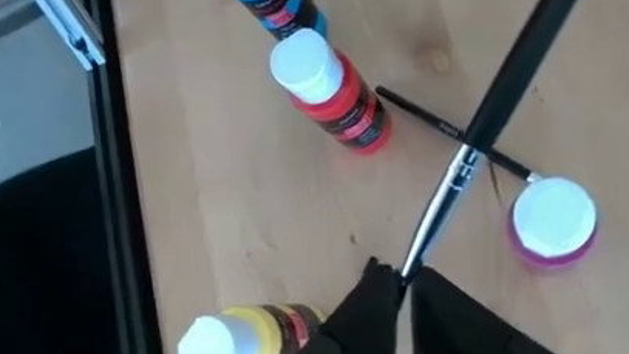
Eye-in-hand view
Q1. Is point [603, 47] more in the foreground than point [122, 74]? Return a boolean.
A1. True

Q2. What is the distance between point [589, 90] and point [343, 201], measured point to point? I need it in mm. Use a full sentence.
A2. distance from point [589, 90] to point [343, 201] is roughly 151 millimeters

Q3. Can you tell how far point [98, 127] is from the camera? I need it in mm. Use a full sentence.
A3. From the look of it, point [98, 127] is 388 millimeters from the camera.

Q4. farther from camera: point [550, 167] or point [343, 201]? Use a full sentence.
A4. Comparing point [343, 201] and point [550, 167], the more distant object is point [343, 201].

